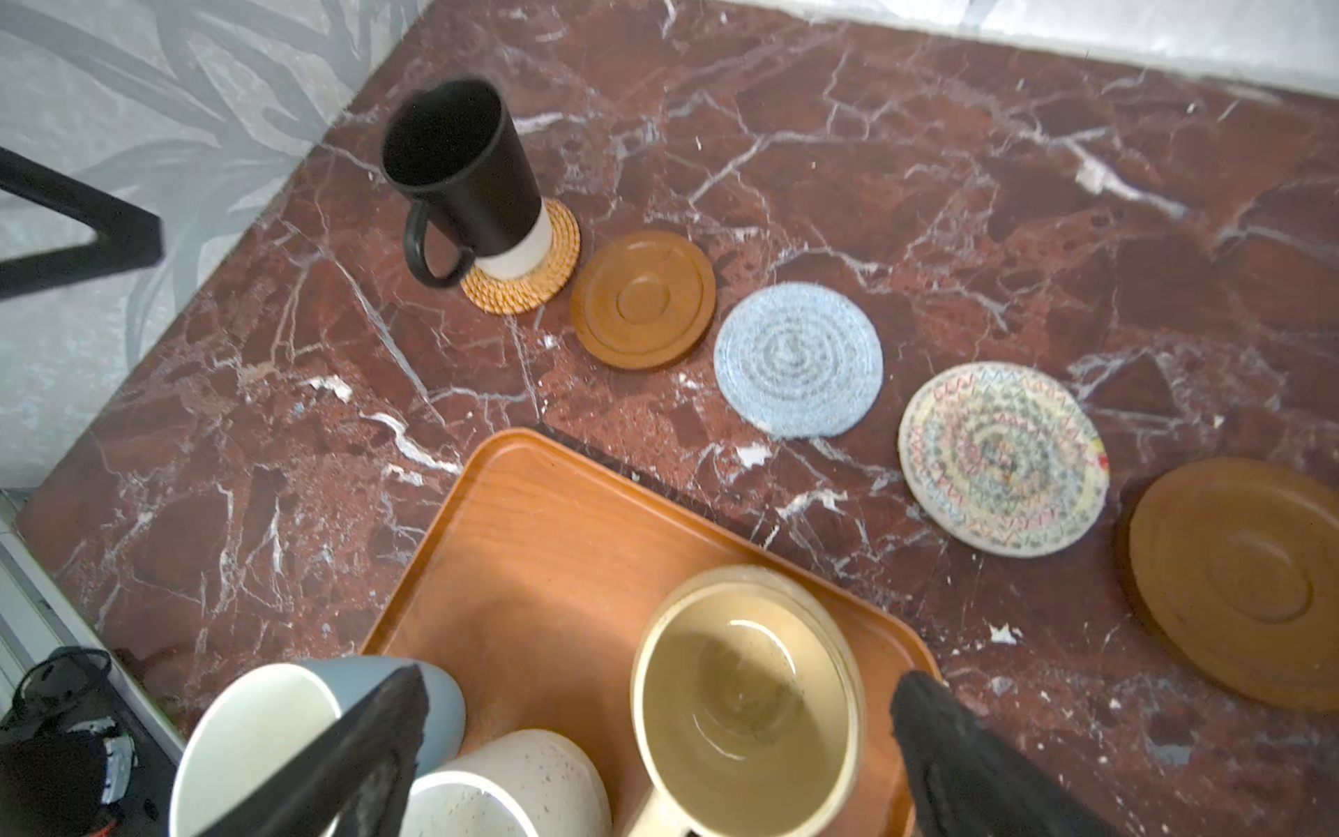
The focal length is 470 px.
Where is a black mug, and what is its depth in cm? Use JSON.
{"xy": [453, 155], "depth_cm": 35.0}
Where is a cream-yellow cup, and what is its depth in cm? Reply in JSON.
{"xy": [755, 748], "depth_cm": 21.9}
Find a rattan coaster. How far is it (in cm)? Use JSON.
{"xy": [504, 298], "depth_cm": 37.8}
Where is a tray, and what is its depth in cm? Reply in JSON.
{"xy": [551, 559], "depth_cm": 30.5}
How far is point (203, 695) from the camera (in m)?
0.33
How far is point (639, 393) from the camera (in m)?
0.34
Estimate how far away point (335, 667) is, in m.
0.22
